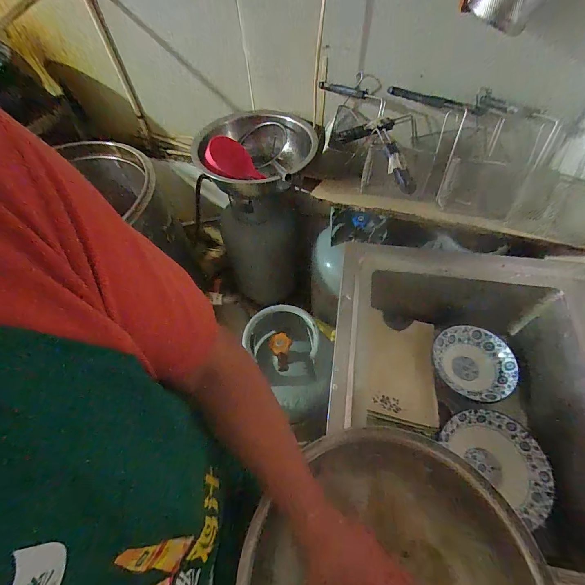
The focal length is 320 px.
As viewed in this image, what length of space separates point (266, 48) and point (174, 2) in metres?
0.31

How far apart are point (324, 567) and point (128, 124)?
161.7cm

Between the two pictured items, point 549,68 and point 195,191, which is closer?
point 549,68

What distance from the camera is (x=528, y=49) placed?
0.79 m

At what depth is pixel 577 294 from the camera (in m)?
0.69

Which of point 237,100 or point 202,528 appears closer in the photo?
point 202,528

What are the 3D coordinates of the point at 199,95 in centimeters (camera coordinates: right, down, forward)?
(-34.9, -74.3, 120.2)

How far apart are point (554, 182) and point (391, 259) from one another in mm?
612

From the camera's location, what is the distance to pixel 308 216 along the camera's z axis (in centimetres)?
136.3

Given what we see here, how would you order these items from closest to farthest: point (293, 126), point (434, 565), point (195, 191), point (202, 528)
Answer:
point (202, 528), point (434, 565), point (293, 126), point (195, 191)

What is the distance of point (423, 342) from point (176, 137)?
125.9 centimetres

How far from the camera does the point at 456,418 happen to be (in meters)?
0.73

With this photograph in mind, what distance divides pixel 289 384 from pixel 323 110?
2.908 feet

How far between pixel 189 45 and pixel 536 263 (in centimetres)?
119.7

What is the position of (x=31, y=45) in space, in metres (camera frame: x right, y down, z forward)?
(-0.978, -0.925, 1.192)

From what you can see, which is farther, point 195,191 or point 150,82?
point 195,191

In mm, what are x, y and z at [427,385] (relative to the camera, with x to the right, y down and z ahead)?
(338, 232, 800)

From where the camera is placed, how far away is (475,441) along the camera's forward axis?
0.74 m

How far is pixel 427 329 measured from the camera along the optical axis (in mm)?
858

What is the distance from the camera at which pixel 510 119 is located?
896mm

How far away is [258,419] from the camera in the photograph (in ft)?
1.14

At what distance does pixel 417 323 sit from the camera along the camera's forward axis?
2.837 ft

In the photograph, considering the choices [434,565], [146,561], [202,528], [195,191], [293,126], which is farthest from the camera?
[195,191]
